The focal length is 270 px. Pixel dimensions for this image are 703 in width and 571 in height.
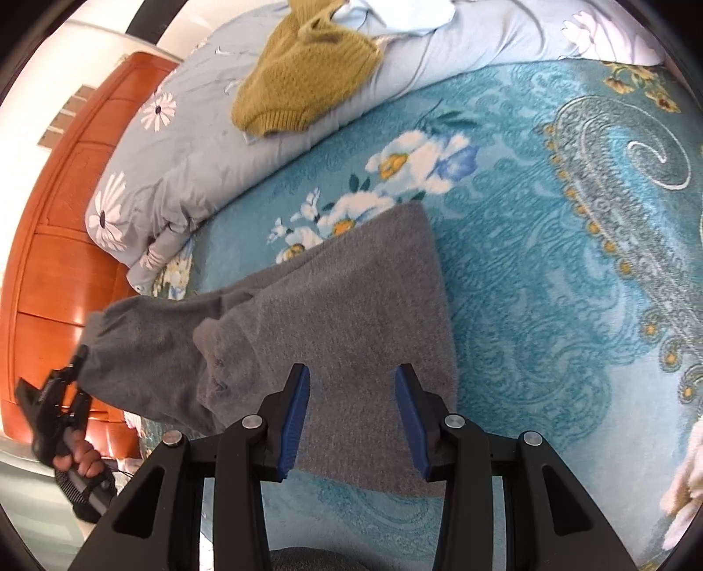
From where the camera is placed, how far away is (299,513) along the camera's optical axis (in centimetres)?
20.1

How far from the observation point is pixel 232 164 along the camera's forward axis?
1.064 feet

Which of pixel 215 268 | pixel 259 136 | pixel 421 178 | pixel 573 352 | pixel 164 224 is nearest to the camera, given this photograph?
pixel 573 352

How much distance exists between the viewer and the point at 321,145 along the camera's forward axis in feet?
0.930

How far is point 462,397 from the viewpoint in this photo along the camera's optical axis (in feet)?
0.490

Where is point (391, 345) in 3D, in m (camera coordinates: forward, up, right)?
(0.154, -0.026, 0.023)

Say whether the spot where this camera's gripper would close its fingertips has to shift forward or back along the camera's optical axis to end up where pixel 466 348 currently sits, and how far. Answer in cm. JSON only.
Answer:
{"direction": "forward", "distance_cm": 2.6}

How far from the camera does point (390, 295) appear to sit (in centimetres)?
15.9

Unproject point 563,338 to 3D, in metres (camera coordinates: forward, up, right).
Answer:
(0.118, -0.021, 0.121)

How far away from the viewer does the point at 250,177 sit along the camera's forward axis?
329 mm

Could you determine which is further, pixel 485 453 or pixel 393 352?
pixel 393 352

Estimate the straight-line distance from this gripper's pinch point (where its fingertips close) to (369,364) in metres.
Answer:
0.030

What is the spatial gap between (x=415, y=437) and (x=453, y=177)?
18.0 cm

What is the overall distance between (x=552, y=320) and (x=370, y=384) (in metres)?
0.116

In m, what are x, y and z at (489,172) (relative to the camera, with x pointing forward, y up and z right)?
(0.161, 0.093, 0.100)

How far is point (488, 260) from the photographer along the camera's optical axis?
0.156 metres

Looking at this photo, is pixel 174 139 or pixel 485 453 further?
pixel 174 139

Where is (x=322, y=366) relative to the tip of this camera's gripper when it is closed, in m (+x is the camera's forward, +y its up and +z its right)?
(0.040, -0.005, -0.019)

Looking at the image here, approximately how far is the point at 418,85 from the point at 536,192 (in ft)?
0.538

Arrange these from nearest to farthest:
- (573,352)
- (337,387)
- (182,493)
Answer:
(182,493), (573,352), (337,387)

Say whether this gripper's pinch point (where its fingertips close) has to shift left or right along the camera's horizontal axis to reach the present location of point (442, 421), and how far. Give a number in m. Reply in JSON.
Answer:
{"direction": "right", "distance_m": 0.028}

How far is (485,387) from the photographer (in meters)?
0.142

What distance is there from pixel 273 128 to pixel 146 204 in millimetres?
404

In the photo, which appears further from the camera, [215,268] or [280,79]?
[215,268]

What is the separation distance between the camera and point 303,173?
0.964 feet

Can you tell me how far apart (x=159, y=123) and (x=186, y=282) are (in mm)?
510

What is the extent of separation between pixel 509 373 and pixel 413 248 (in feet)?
0.312
